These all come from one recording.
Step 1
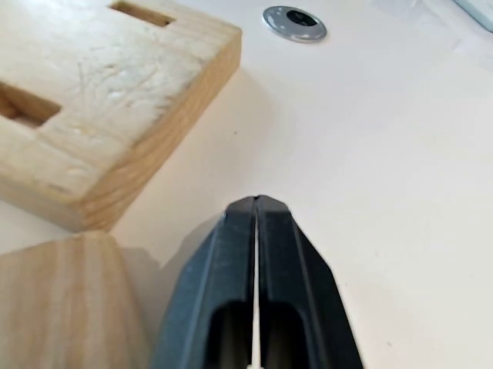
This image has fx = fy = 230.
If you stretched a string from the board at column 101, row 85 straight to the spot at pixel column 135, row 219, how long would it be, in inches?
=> ~2.1 inches.
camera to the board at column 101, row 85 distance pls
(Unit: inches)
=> ~3.6 inches.
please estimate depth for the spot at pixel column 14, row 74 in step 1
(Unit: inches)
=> ~3.5 inches.
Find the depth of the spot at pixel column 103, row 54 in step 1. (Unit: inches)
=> ~4.0 inches.
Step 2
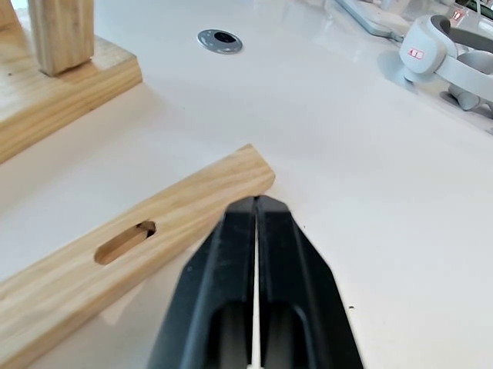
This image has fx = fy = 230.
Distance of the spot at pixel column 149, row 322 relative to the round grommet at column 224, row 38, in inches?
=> ~13.2 inches.
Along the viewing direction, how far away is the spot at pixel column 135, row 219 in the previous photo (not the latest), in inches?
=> ~3.7 inches.
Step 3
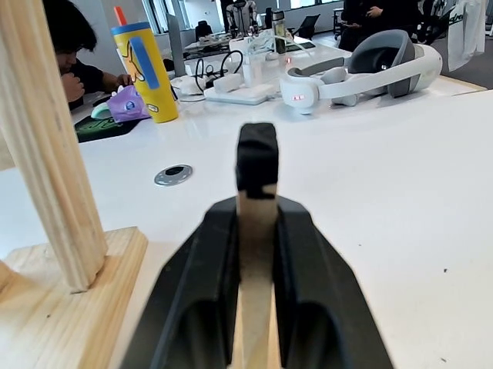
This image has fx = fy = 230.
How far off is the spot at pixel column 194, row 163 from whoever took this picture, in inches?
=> ~14.5 inches.
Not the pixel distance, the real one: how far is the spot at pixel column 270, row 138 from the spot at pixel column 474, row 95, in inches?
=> ~20.6 inches.
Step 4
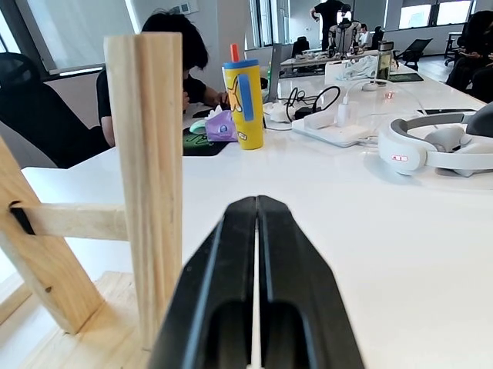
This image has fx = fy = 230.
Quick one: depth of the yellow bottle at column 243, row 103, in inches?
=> ~21.9 inches.
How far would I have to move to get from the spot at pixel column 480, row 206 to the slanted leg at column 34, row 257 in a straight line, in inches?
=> ~19.4 inches.
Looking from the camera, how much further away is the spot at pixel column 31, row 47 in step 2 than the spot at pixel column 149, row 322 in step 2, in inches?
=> ~2.6 inches.
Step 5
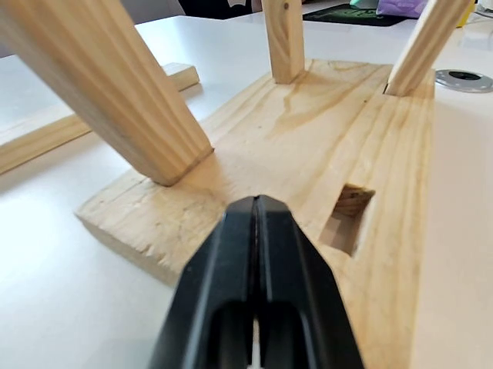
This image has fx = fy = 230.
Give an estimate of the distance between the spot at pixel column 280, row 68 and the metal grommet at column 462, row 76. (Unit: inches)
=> ~7.6 inches.
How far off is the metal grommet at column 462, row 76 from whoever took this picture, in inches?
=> ~9.3 inches.
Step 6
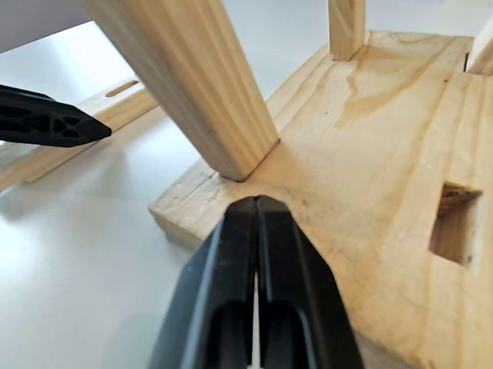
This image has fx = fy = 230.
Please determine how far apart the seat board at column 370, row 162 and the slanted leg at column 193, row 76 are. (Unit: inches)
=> ~3.4 inches.
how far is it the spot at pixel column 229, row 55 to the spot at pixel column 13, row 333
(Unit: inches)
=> ~6.1 inches.
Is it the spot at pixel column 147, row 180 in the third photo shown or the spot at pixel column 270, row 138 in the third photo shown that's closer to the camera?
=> The spot at pixel column 270, row 138 in the third photo shown.
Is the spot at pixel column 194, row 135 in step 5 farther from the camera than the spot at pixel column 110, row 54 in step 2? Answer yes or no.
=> No.
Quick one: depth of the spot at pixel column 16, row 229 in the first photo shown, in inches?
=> ~3.2 inches.
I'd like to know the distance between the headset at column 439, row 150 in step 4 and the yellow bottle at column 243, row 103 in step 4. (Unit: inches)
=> ~15.5 inches.
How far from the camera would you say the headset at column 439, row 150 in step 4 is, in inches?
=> ~14.0 inches.
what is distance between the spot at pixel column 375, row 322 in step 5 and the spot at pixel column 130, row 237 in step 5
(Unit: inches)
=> ~4.0 inches.
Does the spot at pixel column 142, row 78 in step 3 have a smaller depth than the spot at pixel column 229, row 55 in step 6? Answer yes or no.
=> No.
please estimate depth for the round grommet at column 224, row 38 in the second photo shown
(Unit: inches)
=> ~12.3 inches.
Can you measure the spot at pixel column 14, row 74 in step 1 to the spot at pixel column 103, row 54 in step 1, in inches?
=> ~1.3 inches.
